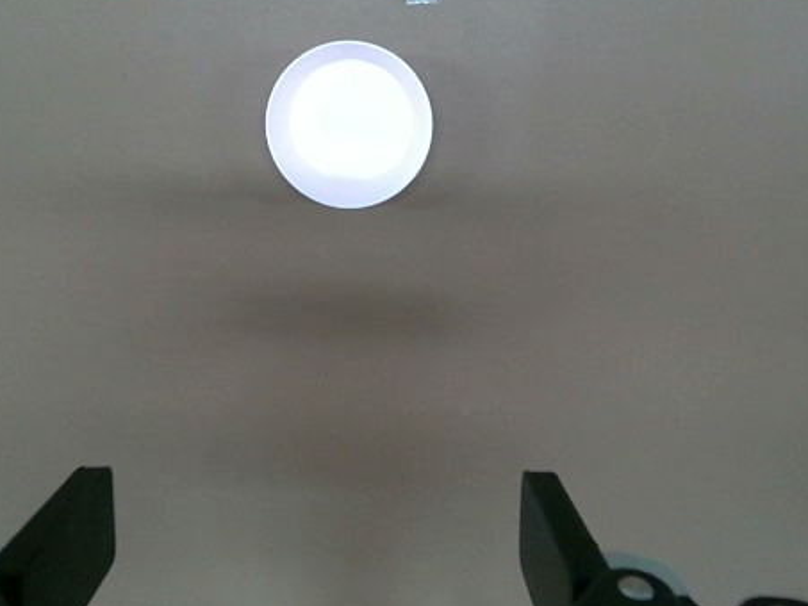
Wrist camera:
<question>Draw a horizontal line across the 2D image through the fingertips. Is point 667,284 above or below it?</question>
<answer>above</answer>
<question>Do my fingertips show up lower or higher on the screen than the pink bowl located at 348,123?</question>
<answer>lower</answer>
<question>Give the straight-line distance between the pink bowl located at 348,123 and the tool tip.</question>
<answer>0.400 metres</answer>
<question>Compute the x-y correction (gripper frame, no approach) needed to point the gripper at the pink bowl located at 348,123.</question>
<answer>0.002 metres to the left / 0.106 metres up</answer>
